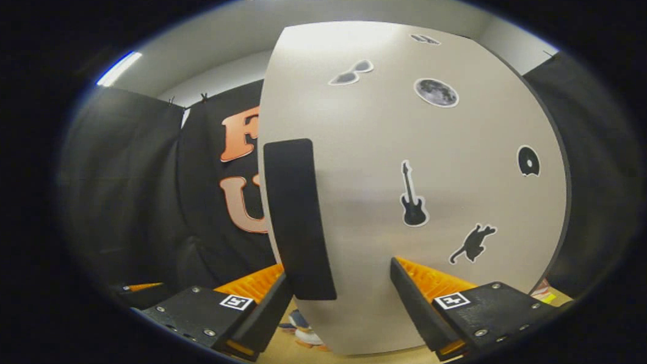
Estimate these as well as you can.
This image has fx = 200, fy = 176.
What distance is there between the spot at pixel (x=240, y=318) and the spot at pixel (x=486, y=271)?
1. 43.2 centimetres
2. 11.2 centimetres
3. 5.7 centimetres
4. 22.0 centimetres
4
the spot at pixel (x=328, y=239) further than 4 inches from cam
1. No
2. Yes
2
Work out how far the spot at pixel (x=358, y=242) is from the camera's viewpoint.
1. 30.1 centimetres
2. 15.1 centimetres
2
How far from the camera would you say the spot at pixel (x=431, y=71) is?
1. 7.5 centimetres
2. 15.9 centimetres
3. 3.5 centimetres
2
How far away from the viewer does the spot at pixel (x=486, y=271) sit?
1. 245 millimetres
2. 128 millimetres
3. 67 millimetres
2
